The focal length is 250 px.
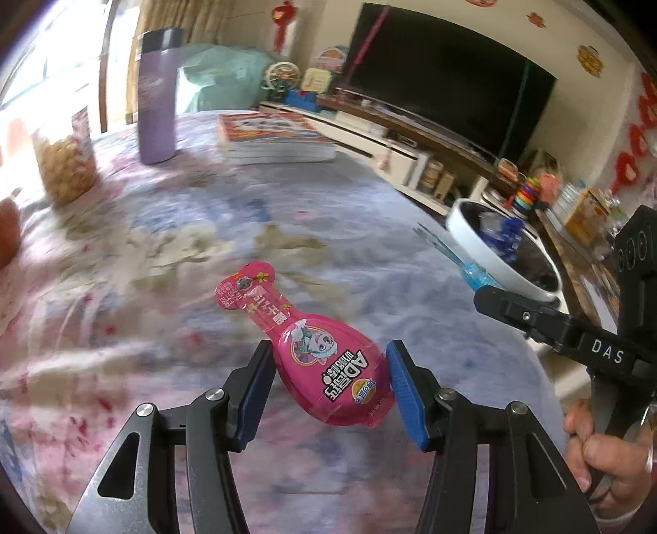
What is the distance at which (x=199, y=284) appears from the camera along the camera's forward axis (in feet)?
0.506

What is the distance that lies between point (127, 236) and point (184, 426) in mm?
186

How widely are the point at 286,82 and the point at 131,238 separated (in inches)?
68.20

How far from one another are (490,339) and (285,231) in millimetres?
200

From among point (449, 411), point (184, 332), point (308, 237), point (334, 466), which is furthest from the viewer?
point (308, 237)

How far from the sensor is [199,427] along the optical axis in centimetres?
5.7

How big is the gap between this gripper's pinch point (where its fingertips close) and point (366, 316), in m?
0.049

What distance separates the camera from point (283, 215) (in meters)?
0.226

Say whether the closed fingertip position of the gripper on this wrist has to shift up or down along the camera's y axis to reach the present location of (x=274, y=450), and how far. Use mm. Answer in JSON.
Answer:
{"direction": "down", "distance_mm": 49}

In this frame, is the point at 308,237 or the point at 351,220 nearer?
the point at 308,237

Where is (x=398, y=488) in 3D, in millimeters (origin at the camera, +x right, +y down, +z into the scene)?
(36, 112, 102)

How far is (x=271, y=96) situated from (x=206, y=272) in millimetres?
1776

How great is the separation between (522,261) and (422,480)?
1.268 ft

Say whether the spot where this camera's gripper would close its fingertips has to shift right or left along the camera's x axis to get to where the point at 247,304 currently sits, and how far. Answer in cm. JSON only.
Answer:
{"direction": "left", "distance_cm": 4.2}

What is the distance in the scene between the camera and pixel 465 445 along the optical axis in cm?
5.1

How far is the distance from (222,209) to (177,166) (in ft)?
0.430

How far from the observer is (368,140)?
1220 mm

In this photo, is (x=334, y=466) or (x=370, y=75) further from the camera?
(x=370, y=75)

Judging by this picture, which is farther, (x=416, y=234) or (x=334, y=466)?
(x=416, y=234)

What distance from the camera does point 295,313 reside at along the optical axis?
119 millimetres

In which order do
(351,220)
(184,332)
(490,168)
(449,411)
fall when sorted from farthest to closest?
(490,168)
(351,220)
(184,332)
(449,411)

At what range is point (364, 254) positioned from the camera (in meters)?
0.212

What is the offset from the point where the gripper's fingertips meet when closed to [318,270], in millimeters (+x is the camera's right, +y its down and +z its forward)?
(-10, -44, 57)

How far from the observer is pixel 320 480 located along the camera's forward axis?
0.326 feet

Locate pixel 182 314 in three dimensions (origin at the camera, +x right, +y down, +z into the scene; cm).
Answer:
(-9.2, 2.0, 13.7)

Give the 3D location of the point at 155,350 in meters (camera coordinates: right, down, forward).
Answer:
(-0.102, 0.039, 0.118)

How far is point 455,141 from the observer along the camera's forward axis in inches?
43.86
